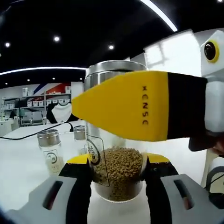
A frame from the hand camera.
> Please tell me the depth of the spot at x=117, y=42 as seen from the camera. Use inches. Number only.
93
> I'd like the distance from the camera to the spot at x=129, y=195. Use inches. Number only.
3
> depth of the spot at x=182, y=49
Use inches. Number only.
58
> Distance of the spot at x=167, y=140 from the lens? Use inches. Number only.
11
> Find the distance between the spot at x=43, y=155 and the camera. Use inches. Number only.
5
